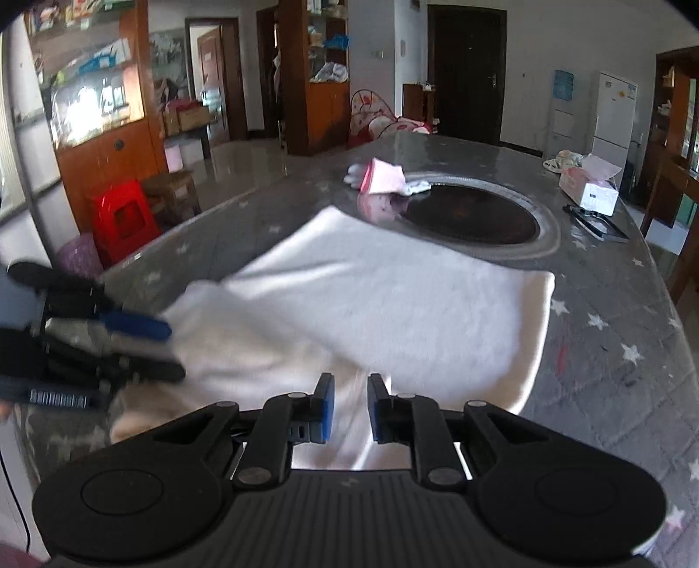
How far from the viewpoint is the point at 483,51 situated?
300.5 centimetres

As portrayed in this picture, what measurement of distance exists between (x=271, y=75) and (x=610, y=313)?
14.931 feet

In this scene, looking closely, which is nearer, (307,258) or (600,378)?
(600,378)

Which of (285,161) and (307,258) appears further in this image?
(285,161)

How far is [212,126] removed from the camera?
3.849m

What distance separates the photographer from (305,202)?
0.475m

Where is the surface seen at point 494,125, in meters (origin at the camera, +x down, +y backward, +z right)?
(-2.348, -3.531, 1.929)

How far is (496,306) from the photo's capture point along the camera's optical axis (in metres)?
0.270

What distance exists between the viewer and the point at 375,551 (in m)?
0.038

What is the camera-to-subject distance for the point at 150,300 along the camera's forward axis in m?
0.299

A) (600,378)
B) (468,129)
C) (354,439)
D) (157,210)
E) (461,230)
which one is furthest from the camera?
(468,129)

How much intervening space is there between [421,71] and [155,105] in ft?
11.220

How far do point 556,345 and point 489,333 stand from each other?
66mm

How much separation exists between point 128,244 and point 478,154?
177.0 centimetres

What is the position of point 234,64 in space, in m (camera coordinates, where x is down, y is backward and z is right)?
(-3.412, -3.513, -1.637)

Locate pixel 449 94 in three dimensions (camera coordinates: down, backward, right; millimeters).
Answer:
(-2830, -3616, 1376)

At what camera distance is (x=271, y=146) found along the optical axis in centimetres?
384.1

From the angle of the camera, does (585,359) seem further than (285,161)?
No

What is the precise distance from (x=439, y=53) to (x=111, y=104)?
3.986 m

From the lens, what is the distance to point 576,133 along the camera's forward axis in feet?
9.329

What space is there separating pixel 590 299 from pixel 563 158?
0.662 meters

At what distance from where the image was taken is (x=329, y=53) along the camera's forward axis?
302.7 cm

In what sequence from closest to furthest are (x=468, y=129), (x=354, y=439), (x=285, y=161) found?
1. (x=354, y=439)
2. (x=285, y=161)
3. (x=468, y=129)
